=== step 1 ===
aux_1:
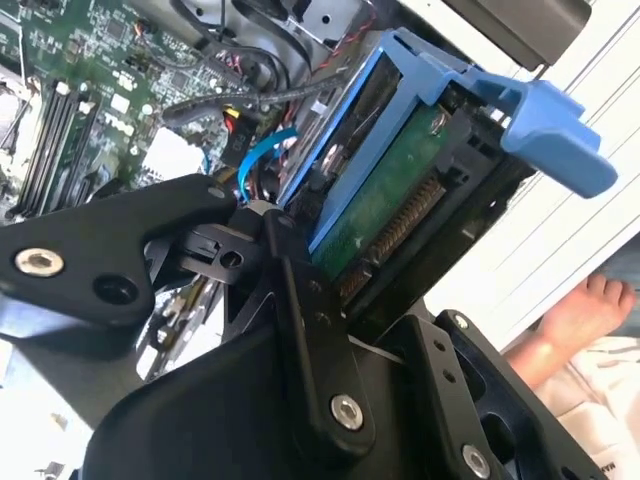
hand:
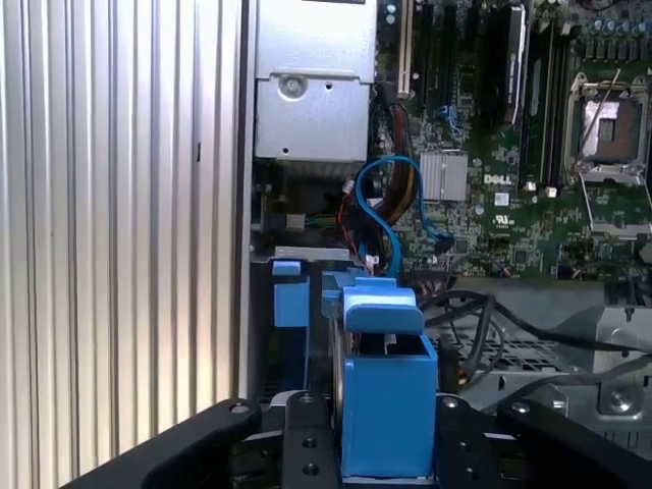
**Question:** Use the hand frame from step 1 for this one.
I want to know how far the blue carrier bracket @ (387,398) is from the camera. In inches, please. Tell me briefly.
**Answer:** About 3.9 inches from the camera.

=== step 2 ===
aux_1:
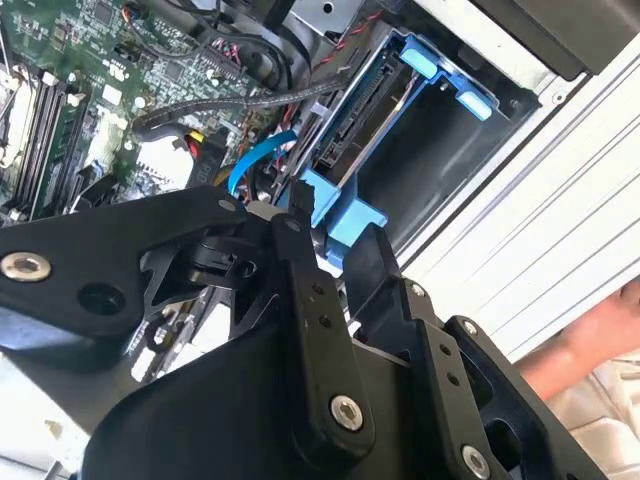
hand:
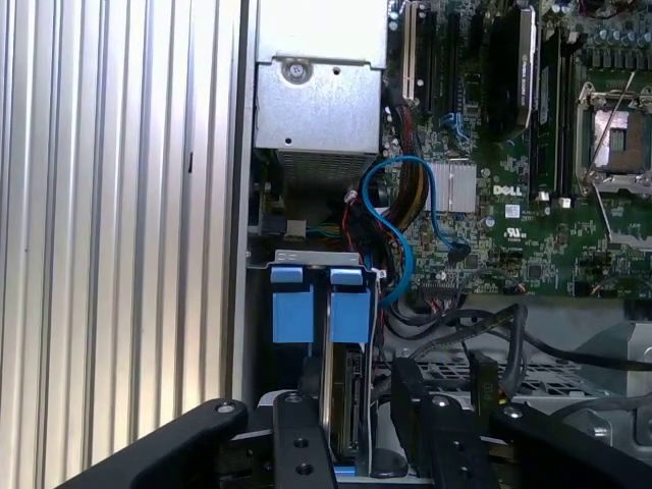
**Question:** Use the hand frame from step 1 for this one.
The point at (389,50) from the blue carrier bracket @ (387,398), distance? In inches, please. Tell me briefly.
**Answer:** Estimated: 13.2 inches.

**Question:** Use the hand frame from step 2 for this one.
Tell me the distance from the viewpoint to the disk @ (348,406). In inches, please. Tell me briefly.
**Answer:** About 8.5 inches.

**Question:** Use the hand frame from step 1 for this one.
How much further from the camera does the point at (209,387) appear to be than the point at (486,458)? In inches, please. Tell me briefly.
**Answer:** 12.5 inches more distance.

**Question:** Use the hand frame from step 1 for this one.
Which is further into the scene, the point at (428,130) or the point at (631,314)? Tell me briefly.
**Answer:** The point at (428,130) is further away.

